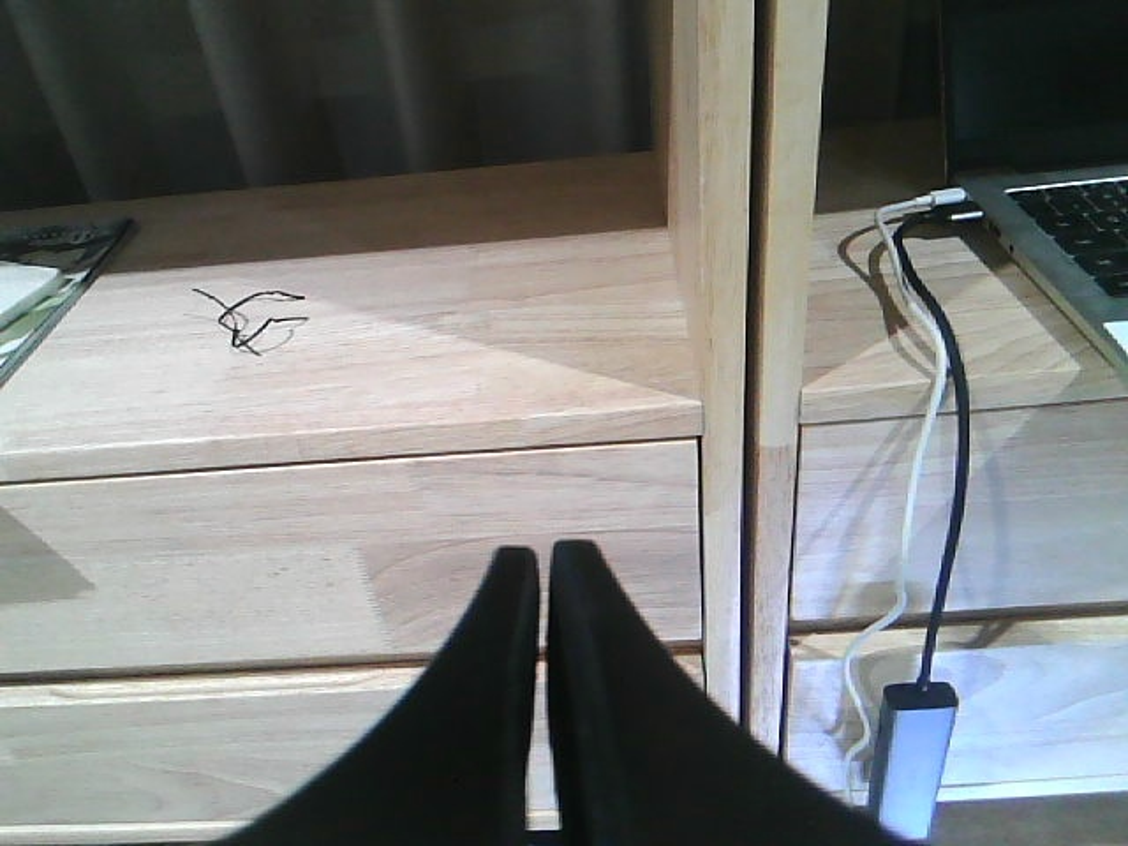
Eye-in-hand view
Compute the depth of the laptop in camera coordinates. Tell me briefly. Close to 49.0 cm.
